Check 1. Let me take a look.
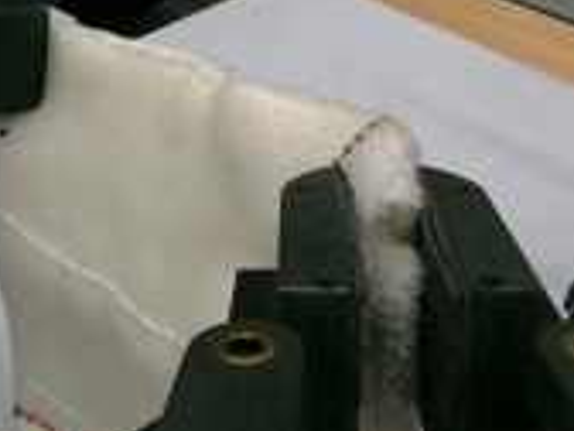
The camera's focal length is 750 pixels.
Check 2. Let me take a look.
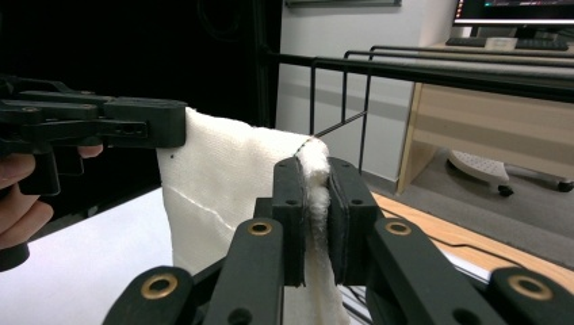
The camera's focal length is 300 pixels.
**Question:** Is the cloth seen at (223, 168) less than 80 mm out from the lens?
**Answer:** Nope.

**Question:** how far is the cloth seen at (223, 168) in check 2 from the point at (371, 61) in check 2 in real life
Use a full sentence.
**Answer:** Measured point to point, the point at (371, 61) in check 2 and the cloth seen at (223, 168) in check 2 are 1085 mm apart.

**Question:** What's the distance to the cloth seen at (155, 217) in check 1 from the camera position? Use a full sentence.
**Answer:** The depth of the cloth seen at (155, 217) in check 1 is 161 mm.

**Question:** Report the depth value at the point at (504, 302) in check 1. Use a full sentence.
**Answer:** The point at (504, 302) in check 1 is at a depth of 73 mm.

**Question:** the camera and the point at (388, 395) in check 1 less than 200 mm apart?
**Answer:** Yep.

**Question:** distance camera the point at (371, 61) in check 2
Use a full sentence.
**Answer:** Looking through the camera, the point at (371, 61) in check 2 is about 1111 mm away.

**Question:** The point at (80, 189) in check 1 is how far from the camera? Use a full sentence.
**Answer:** Looking through the camera, the point at (80, 189) in check 1 is about 168 mm away.

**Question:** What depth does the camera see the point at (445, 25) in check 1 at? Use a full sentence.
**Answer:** Seen from the camera, the point at (445, 25) in check 1 lies at a depth of 526 mm.

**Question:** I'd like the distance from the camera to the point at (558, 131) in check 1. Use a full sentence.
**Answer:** Relative to the camera, the point at (558, 131) in check 1 sits at a depth of 393 mm.

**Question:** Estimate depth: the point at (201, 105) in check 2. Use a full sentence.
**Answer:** The z-distance from the camera to the point at (201, 105) in check 2 is 1542 mm.

